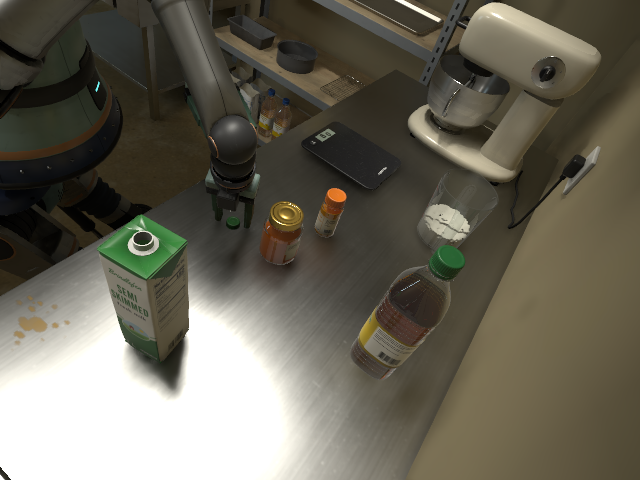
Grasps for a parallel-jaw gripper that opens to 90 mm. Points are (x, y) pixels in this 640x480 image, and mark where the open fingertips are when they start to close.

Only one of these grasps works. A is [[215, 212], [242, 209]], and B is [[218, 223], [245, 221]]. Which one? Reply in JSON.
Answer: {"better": "B", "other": "misses"}

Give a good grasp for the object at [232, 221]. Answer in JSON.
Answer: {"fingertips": [[217, 226], [247, 221]]}

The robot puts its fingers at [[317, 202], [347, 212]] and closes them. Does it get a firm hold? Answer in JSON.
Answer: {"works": true}

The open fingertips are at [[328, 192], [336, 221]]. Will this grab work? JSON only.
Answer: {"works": true}

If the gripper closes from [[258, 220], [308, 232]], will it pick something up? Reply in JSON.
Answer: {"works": true}

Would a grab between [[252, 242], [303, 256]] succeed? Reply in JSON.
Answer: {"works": false, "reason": "misses"}

